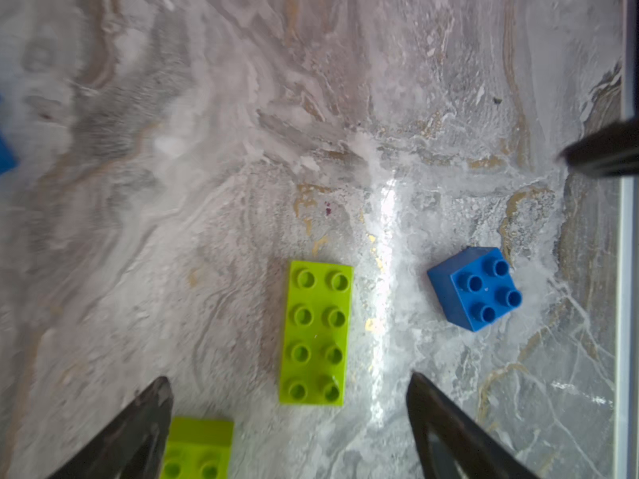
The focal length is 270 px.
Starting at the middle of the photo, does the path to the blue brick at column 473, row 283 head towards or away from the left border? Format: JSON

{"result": "away from"}

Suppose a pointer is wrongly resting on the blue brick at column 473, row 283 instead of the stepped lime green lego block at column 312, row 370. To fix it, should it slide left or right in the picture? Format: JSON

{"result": "left"}

